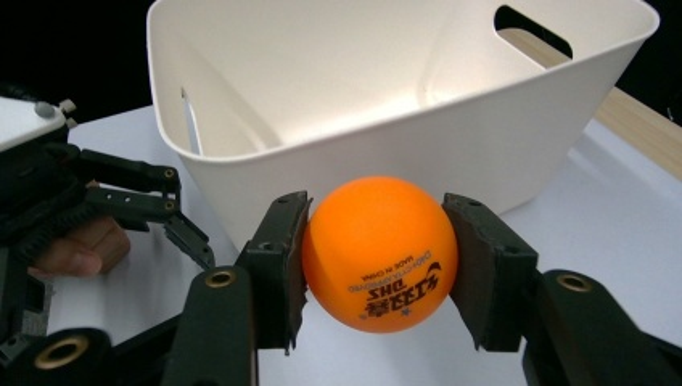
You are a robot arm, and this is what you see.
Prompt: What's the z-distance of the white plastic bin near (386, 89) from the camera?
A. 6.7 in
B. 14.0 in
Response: B

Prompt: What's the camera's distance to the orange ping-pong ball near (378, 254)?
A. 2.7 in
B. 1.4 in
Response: A

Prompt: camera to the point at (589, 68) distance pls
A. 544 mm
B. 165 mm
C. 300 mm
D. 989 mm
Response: B

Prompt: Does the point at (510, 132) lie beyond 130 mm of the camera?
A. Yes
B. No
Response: A

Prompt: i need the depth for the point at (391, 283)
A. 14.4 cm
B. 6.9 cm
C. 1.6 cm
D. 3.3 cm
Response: B

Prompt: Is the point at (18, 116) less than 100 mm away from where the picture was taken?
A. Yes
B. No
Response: B

